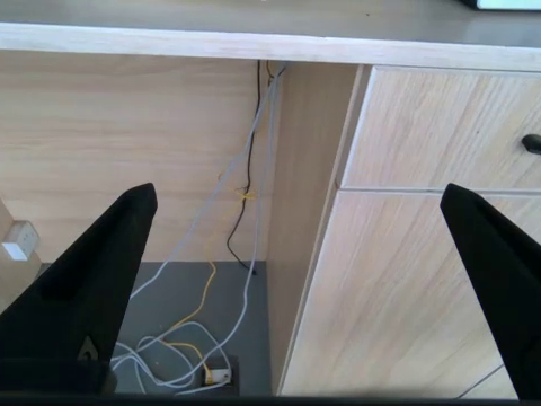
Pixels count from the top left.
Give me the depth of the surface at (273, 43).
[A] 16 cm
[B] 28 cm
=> B
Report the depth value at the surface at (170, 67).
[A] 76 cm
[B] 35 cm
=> A
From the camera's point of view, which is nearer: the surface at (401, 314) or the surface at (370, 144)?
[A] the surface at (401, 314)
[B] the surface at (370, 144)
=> B
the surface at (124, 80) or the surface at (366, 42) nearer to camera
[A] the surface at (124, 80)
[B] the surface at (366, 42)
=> B
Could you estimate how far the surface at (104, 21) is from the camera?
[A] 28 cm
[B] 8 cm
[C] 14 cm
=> A
